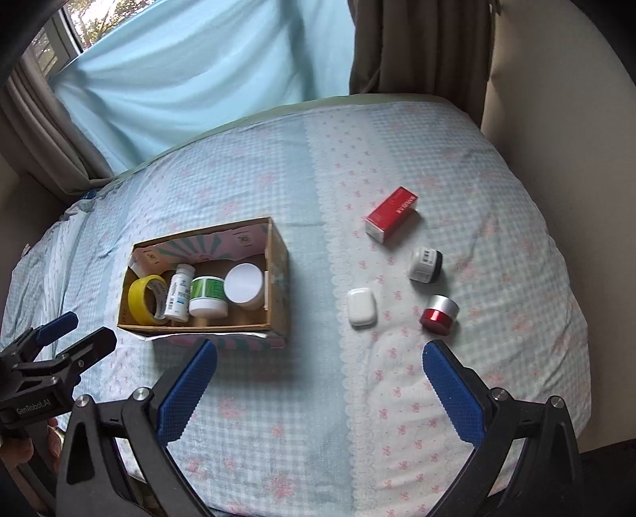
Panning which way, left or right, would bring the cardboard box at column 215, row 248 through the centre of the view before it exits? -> Left.
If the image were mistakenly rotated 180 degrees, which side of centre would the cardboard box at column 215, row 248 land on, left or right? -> Right.
